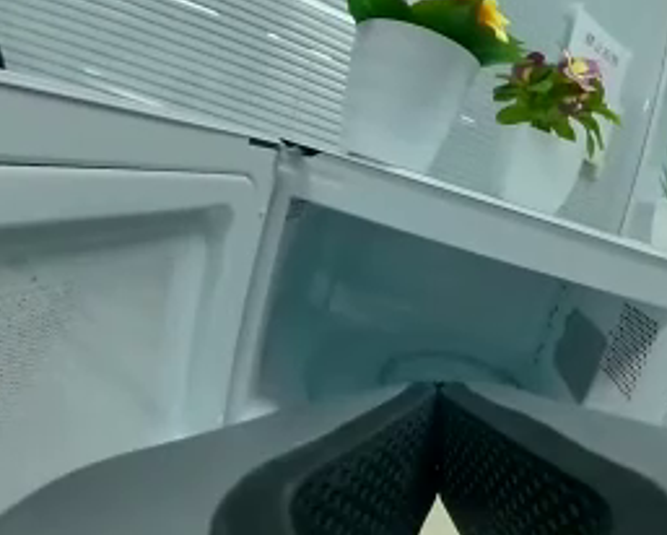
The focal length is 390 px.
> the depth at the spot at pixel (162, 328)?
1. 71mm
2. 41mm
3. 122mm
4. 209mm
4.
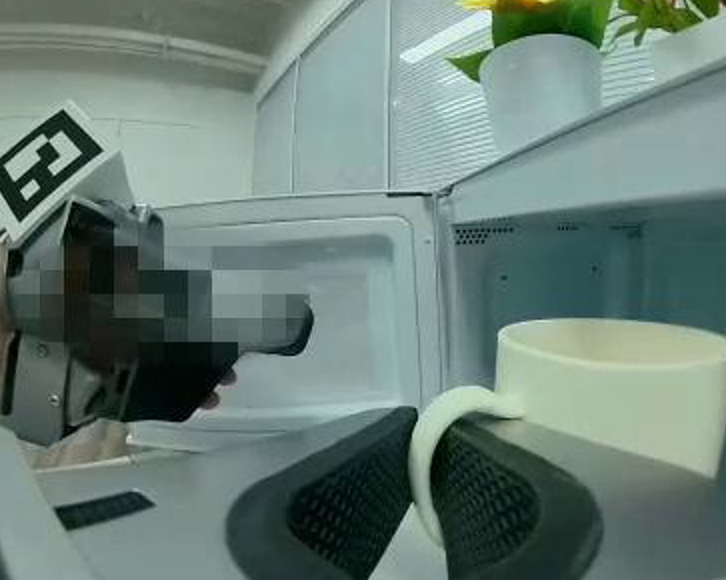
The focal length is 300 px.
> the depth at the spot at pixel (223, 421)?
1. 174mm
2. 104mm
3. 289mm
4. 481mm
3.
